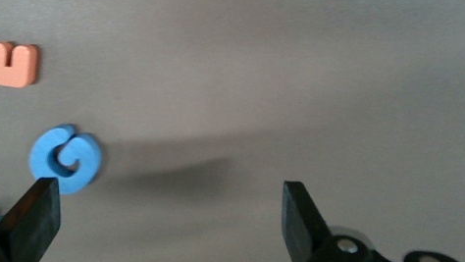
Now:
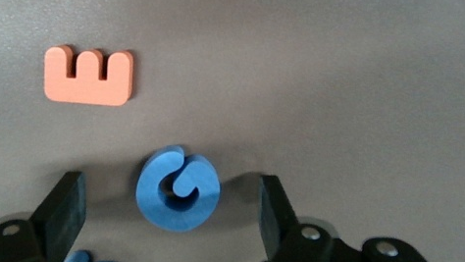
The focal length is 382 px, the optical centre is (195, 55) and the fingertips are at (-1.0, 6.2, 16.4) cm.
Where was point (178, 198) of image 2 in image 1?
[62, 166]
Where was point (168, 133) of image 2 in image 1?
[63, 114]
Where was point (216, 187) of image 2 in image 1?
[95, 161]
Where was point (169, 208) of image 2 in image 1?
[55, 173]
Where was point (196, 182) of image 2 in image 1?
[77, 154]
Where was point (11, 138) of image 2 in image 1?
out of view
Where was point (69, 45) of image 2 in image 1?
out of view
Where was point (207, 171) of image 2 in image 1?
[87, 146]
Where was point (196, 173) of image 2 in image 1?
[78, 147]
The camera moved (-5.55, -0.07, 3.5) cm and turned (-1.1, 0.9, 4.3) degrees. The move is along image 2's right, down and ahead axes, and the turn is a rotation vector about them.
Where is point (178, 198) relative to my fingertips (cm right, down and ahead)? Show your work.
Match in image 1: (62, 166)
Lens distortion: small
Corrected for the turn = (62, 166) rotated by (1.1, -0.9, -4.3) degrees = (64, 169)
Disparity in x = 64 − 178 = -114 px
Pixels from centre = 64 − 195 = -131 px
Depth = (focal length × move right − pixels from centre × move ahead) / disparity = (382 × (-5.55) − (-131) × 3.5) / (-114) = (-2120.1 − (-458.5)) / (-114) = -1661.6 / (-114) = 14.6 cm
Right of the camera = (x − centre x) × depth / focal length = (178 − 195) × 14.6 / 382 = -0.6 cm
Down from the camera = (y − centre y) × depth / focal length = (198 − 55) × 14.6 / 382 = 5.5 cm
From the fingertips = (right, down, depth) − fingertips = (-0.6, 5.5, 14.6) − (-1.0, 6.2, 16.4) = (0.4, -0.7, -1.8) cm
If I closed now, would that point be between the fingertips? yes
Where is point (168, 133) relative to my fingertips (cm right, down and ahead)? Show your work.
Match in image 1: (63, 114)
Lens distortion: small
Corrected for the turn = (63, 114) rotated by (1.1, -0.9, -4.3) degrees = (61, 117)
Disparity in x = 61 − 168 = -107 px
Pixels from centre = 61 − 195 = -134 px
Depth = (focal length × move right − pixels from centre × move ahead) / disparity = (382 × (-5.55) − (-134) × 3.5) / (-107) = (-2120.1 − (-469)) / (-107) = -1651.1 / (-107) = 15.4 cm
Right of the camera = (x − centre x) × depth / focal length = (168 − 195) × 15.4 / 382 = -1.1 cm
Down from the camera = (y − centre y) × depth / focal length = (133 − 55) × 15.4 / 382 = 3.1 cm
From the fingertips = (right, down, depth) − fingertips = (-1.1, 3.1, 15.4) − (-1.0, 6.2, 16.4) = (-0.1, -3.1, -1.0) cm
If I closed now, would that point be between the fingertips? no
